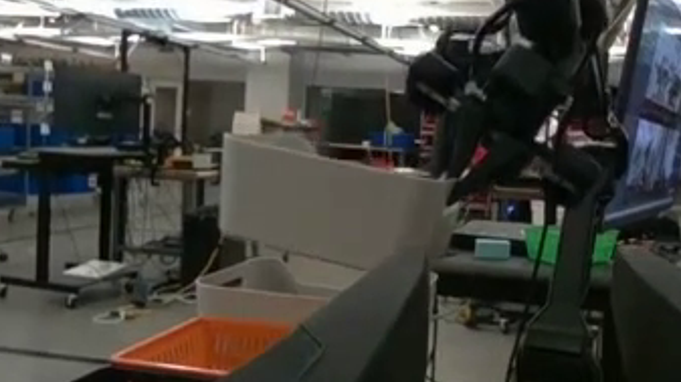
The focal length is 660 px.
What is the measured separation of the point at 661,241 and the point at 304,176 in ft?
3.15

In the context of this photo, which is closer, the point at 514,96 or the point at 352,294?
the point at 352,294

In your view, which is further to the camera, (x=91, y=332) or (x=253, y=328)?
(x=91, y=332)

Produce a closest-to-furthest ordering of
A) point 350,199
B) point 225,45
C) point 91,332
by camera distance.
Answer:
1. point 350,199
2. point 91,332
3. point 225,45

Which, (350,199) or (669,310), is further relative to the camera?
(350,199)

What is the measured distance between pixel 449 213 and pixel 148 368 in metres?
0.25

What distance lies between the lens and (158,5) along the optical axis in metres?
5.35

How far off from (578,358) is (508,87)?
0.31 m

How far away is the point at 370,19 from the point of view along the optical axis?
5036 millimetres

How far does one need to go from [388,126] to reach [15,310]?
8.629 ft

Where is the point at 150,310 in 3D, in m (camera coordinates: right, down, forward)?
(-1.009, 0.647, 3.874)

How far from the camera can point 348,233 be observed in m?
0.53

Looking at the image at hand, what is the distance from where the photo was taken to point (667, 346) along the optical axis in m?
0.08

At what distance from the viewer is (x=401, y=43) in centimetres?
511.1

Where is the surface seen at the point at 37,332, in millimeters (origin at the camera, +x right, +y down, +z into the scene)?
(-1439, 681, 3538)

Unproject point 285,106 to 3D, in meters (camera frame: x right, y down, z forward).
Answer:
(-0.405, -0.678, 5.337)

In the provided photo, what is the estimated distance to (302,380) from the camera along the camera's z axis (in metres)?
0.07

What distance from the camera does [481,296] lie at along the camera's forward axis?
1.10 meters

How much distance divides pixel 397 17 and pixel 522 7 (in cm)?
460.1

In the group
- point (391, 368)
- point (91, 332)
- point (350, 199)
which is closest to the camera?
point (391, 368)

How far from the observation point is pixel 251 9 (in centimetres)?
523.3

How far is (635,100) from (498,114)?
0.53 m

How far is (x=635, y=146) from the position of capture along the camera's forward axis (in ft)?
3.27
